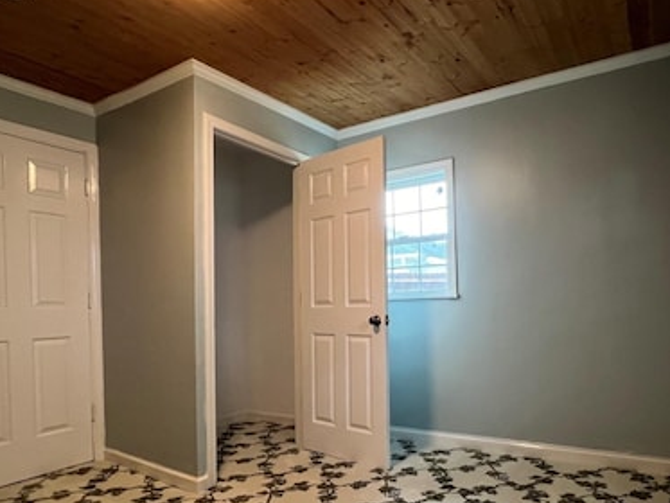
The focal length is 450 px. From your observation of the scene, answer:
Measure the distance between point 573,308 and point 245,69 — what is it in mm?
2462

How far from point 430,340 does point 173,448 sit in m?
1.81

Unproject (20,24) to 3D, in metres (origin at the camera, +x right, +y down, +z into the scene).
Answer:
(-1.49, -1.07, 2.60)

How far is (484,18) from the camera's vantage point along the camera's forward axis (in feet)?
7.76

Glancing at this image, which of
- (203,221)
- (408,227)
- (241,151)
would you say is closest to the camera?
(203,221)

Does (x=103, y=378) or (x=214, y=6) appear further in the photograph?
(x=103, y=378)

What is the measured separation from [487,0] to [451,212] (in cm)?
134

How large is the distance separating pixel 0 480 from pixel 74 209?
173 centimetres

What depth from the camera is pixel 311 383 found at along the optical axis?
10.4 ft

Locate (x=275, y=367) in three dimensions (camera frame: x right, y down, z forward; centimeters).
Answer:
(-52, 111, 425)

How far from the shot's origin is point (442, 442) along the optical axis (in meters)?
3.03

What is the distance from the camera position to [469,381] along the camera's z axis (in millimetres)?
2981

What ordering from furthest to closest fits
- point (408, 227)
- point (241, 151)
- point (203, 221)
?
1. point (241, 151)
2. point (408, 227)
3. point (203, 221)

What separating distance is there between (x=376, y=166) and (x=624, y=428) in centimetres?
220

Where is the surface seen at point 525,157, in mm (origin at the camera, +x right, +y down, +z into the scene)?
(1281, -610, 2941)

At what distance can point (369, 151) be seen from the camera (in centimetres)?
298

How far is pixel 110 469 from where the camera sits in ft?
9.85

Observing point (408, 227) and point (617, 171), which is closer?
point (617, 171)

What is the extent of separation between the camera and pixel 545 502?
2001 millimetres

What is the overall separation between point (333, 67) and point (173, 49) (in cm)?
87

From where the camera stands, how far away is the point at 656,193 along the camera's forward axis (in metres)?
2.44

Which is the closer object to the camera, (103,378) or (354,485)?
(354,485)

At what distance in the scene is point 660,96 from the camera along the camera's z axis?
250 cm
